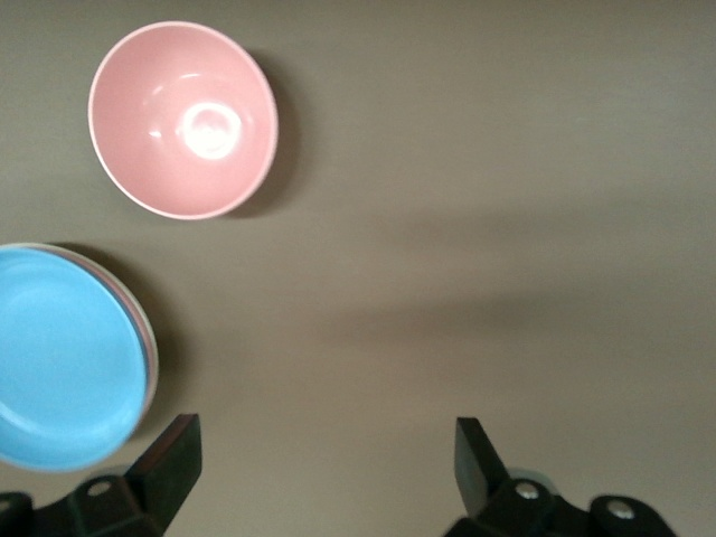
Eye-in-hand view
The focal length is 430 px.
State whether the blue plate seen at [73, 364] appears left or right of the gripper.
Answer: Left
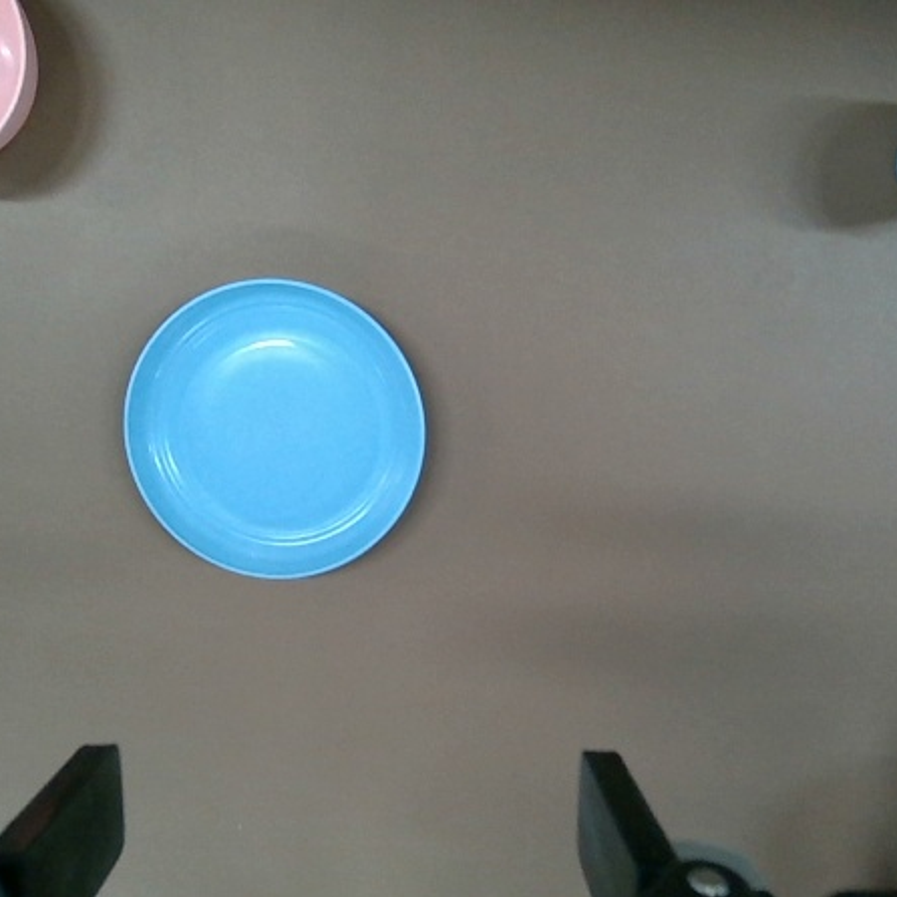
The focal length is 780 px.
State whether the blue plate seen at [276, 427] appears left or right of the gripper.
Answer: Left
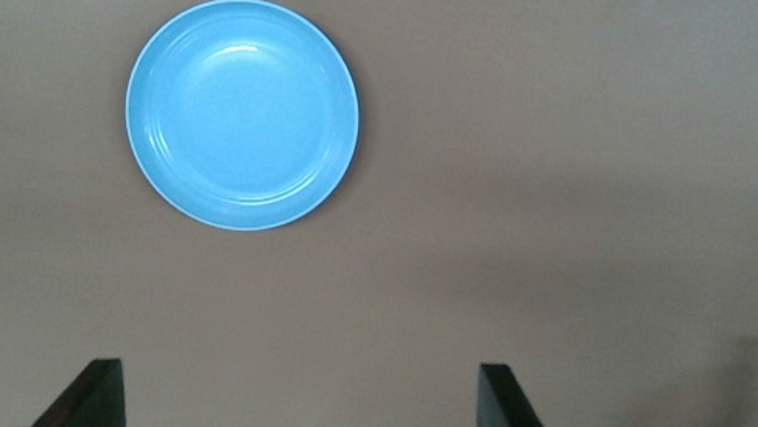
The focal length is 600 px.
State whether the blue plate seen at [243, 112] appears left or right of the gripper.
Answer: Left
